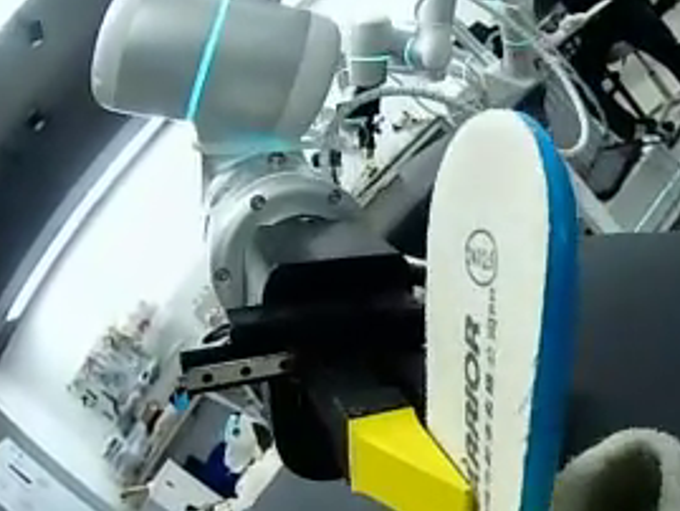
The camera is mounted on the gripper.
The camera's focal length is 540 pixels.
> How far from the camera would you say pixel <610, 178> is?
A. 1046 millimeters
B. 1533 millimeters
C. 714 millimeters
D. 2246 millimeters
B.
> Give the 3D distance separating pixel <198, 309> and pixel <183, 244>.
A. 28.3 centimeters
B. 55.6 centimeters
B.
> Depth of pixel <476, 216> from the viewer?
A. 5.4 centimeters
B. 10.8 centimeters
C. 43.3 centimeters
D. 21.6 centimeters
B.
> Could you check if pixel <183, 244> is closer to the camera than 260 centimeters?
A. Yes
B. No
B.
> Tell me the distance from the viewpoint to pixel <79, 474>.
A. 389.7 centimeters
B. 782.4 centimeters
A.
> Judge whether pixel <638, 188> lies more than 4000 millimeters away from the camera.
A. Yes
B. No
B.
